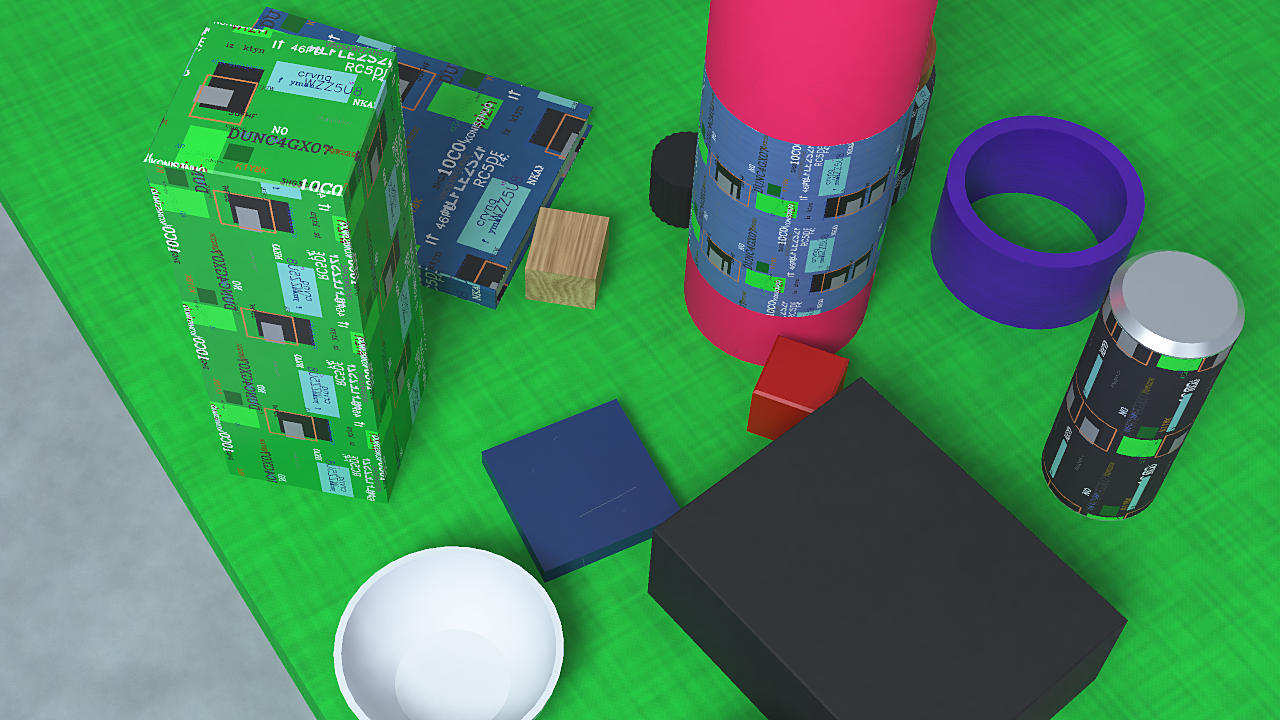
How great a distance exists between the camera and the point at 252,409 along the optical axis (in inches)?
30.42

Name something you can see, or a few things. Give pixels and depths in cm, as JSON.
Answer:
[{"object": "block", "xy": [567, 258], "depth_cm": 86.8}]

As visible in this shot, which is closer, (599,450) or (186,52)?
(599,450)

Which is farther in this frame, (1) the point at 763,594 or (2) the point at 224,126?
(1) the point at 763,594

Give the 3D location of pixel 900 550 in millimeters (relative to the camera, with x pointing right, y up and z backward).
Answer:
(105, -76, -749)

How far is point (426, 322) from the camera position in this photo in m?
0.87

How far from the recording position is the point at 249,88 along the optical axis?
2.197 feet

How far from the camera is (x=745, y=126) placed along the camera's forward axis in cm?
74.5

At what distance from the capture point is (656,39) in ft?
3.23

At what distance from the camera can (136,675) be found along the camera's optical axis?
5.073 ft

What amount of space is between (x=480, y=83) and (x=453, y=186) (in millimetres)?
69

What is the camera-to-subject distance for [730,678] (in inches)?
30.44

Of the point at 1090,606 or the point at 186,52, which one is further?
the point at 186,52

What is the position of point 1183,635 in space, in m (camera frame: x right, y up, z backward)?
(0.231, -0.117, -0.795)

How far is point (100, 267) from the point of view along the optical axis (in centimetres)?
88.5

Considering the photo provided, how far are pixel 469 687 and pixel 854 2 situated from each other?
315 mm

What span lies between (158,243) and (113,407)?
0.84m

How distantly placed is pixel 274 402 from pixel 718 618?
20.1 cm
